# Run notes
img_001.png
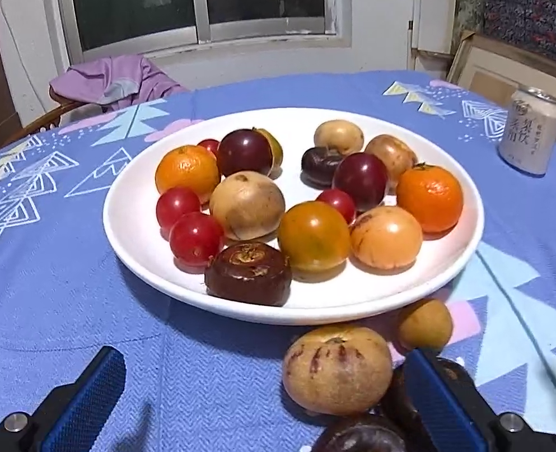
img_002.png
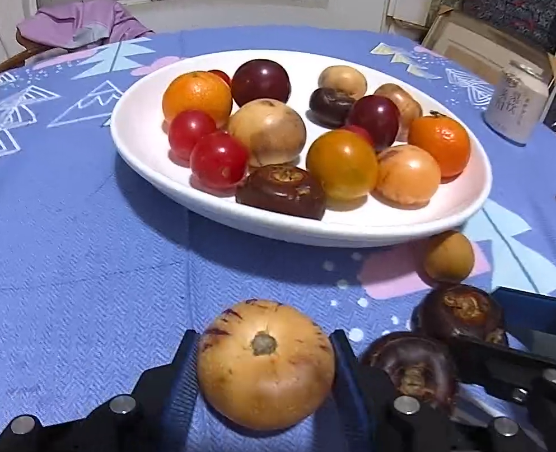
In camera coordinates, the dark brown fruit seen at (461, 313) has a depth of 12.8 centimetres.
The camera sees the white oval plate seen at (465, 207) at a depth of 15.8 centimetres.
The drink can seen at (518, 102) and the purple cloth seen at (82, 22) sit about 102.4 centimetres from each other.
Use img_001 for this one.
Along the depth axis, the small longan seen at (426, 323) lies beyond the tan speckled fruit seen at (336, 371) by 3.1 centimetres.
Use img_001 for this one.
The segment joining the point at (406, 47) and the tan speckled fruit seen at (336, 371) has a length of 156.3 centimetres.
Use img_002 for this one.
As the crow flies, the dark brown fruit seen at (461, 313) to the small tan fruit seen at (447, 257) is 3.2 centimetres.
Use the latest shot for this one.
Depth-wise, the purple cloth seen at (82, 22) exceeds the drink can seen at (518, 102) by 44.0 centimetres.
